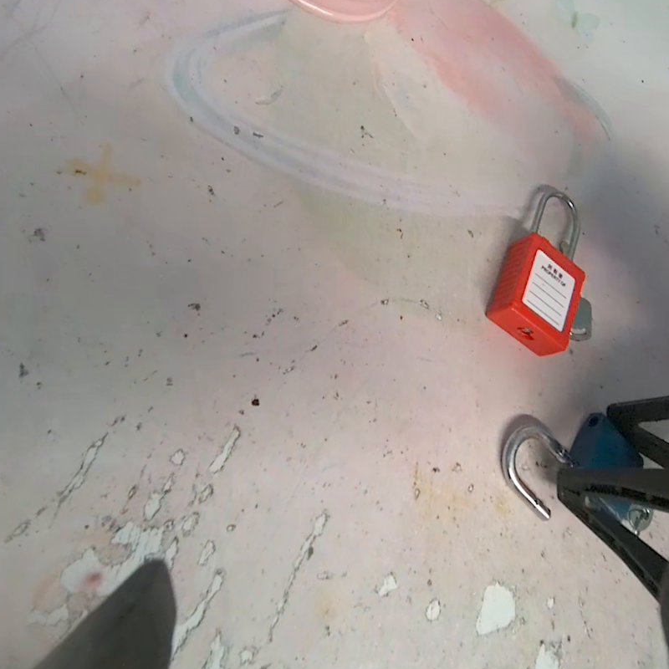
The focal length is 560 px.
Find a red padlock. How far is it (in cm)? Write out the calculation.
Position in the image: (532, 309)
Opposite edges: (504, 258), (583, 284)
Size in pixels = √((583 − 504)² + (284 − 258)²) = 83 px
True size ≈ 4.4 cm
Depth = focal length × true size / size in pixels = 560 × 4.4 / 83 = 29.7 cm
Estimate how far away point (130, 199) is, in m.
0.22
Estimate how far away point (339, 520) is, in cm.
22.3
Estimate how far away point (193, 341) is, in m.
0.21
